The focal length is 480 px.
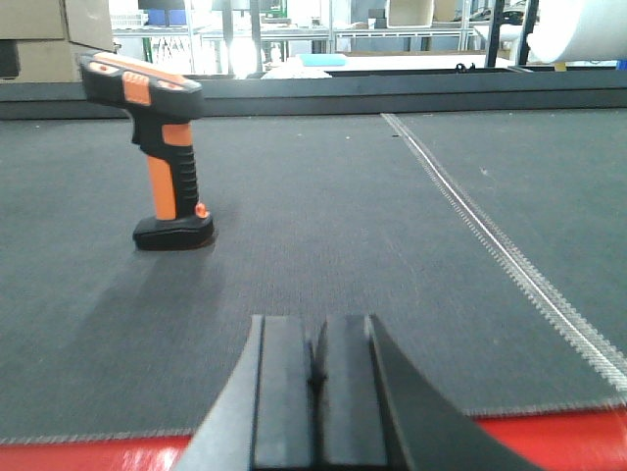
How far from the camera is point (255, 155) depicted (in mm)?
781

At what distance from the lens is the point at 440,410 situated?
81mm

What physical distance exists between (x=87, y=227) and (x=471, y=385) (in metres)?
0.417

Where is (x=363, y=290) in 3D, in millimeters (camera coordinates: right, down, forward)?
(45, 58, 401)

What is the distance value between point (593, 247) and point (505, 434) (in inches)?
10.74

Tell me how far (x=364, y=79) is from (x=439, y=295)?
0.731 metres

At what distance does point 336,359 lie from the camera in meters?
0.100

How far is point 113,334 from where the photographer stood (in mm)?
347

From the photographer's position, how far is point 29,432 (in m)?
0.266

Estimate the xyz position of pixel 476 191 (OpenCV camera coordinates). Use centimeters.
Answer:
(21.2, -3.7, 61.7)

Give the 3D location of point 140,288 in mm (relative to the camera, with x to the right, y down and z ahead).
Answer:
(-140, 56, 403)

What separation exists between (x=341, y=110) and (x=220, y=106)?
10.20 inches

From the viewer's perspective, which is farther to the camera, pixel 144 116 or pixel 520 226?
pixel 520 226

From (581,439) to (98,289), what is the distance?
0.355m

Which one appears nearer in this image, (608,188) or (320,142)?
(608,188)

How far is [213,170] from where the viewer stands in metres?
0.706

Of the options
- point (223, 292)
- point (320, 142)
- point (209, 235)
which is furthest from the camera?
point (320, 142)

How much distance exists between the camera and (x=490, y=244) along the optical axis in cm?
47.7

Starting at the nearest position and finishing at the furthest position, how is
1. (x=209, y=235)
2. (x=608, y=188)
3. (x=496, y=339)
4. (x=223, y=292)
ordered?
1. (x=496, y=339)
2. (x=223, y=292)
3. (x=209, y=235)
4. (x=608, y=188)

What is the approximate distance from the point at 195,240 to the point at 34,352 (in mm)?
169

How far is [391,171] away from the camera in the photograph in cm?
69.5

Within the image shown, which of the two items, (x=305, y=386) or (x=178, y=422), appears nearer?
(x=305, y=386)

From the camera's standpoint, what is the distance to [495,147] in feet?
2.601
